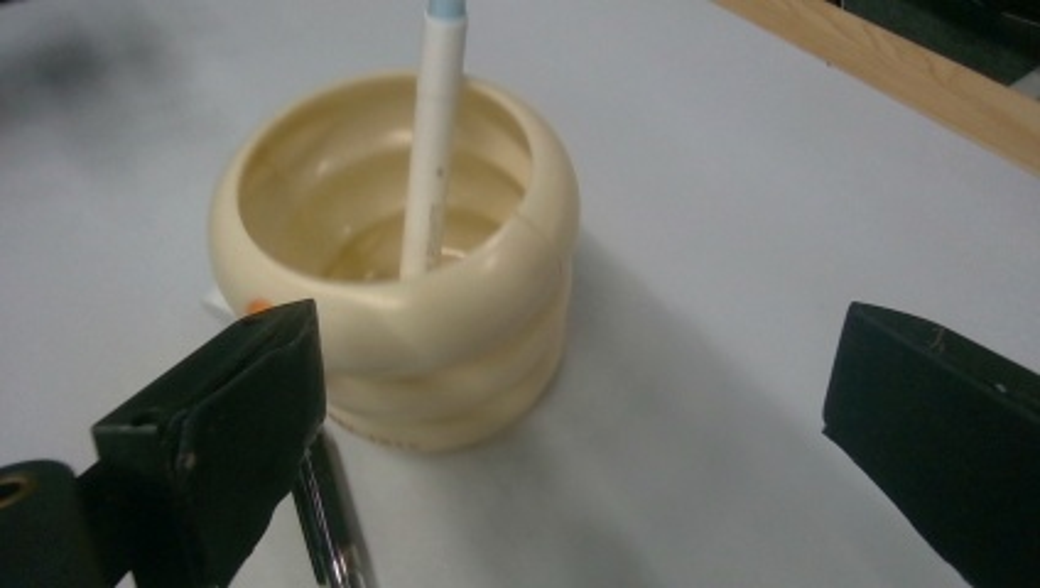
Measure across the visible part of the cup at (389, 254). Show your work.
True size: about 11.7 cm
Opposite edges: (369, 436), (411, 73)
Apparent size = sqrt((411 - 369)^2 + (436 - 73)^2) = 365 px
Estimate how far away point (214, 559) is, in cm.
6.1
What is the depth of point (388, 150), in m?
0.186
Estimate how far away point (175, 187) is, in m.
0.277
